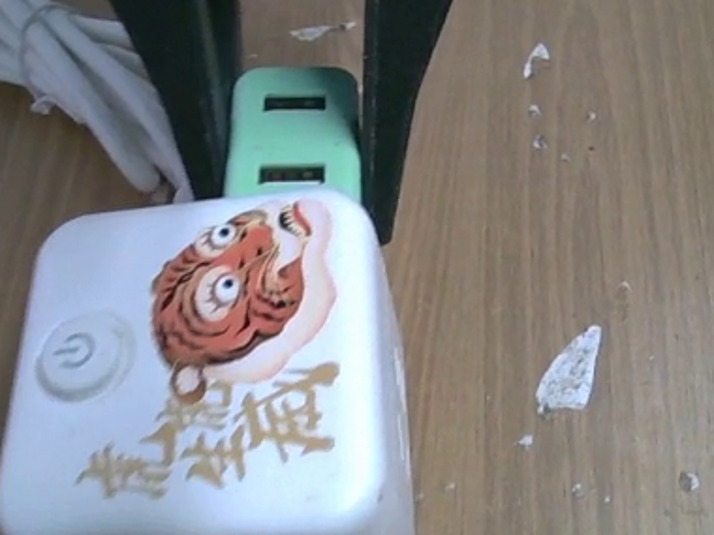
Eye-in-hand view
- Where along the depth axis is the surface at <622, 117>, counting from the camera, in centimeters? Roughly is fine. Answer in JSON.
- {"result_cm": 24}
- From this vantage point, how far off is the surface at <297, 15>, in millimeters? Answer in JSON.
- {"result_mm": 271}
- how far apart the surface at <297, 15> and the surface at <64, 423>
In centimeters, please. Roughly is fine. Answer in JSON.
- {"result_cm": 20}
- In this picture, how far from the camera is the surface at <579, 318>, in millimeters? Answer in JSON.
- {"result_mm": 205}
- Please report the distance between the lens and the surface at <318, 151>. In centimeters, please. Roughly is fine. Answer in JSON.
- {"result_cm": 14}
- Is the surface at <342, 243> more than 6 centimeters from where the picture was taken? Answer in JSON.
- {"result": true}
